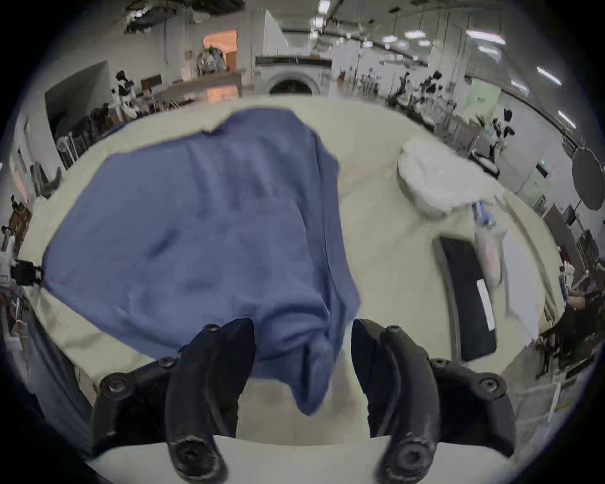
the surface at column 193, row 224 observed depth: 7.6 in
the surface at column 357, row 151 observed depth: 12.2 in
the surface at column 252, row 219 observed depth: 7.8 in
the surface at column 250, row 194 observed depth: 8.8 in
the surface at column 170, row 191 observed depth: 8.9 in
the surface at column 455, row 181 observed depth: 10.1 in
